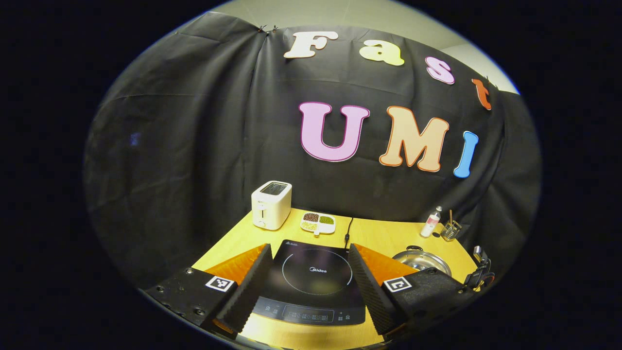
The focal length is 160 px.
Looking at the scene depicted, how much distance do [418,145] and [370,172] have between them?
27.5 centimetres

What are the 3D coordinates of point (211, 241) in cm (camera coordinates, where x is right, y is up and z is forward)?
(-53.9, -38.6, 64.5)

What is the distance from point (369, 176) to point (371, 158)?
92mm

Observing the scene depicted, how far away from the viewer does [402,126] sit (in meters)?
0.550

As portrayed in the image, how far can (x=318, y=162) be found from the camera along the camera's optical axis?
0.702 metres

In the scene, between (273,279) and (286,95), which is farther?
(286,95)

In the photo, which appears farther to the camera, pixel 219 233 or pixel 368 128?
pixel 219 233

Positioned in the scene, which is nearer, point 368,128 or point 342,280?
point 342,280

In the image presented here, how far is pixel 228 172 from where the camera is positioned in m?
0.692

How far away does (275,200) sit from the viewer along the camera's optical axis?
52.8 cm

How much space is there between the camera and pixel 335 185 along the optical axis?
720mm

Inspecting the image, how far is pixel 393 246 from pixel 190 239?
0.927m

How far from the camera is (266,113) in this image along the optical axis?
2.209 feet

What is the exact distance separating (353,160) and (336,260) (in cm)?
46.6

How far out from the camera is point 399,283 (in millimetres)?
59

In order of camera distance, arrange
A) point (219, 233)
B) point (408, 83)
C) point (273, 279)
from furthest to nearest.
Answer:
point (219, 233), point (408, 83), point (273, 279)

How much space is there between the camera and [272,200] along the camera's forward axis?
0.523 metres

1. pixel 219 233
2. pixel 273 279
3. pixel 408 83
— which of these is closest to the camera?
pixel 273 279

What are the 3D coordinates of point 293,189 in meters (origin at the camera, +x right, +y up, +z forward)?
(-0.086, -0.059, 0.764)

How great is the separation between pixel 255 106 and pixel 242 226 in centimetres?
64.5

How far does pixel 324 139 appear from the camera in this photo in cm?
66.3

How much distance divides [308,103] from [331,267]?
716 mm

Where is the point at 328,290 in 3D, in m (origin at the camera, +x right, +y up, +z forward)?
(0.043, -0.310, 0.285)
